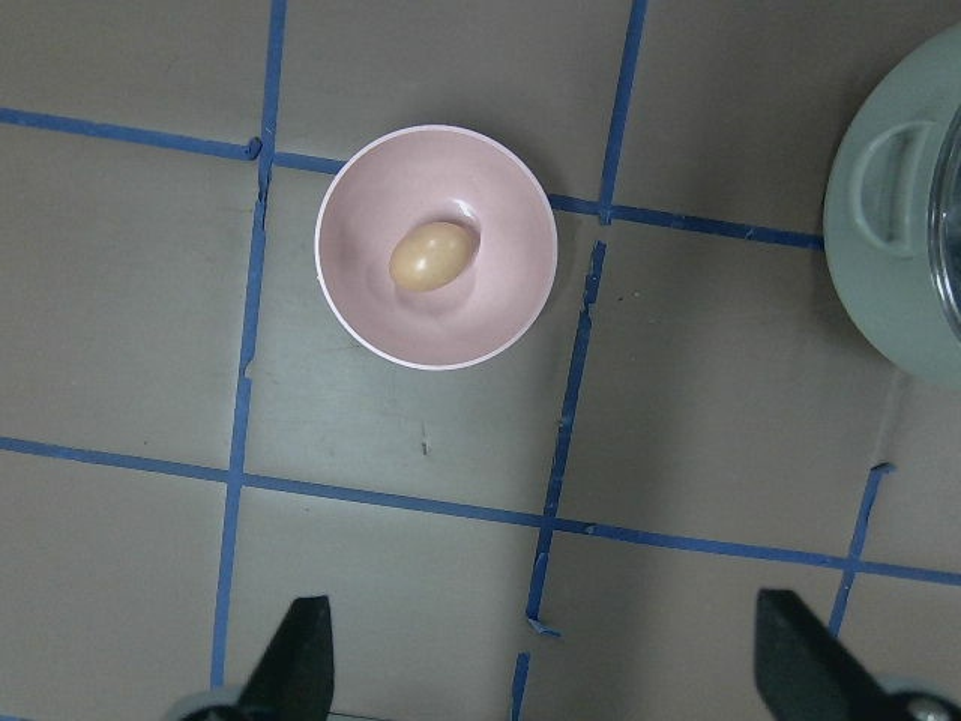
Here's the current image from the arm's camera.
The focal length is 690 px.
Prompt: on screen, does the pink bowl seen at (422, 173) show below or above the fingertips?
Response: In the photo, the pink bowl seen at (422, 173) is above the fingertips.

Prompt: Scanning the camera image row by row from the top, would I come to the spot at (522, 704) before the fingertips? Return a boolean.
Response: False.

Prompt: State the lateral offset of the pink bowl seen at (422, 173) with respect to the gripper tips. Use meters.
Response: 0.054 meters left to line up with the pink bowl seen at (422, 173).

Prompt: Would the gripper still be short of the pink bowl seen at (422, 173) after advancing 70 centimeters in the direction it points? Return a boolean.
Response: false

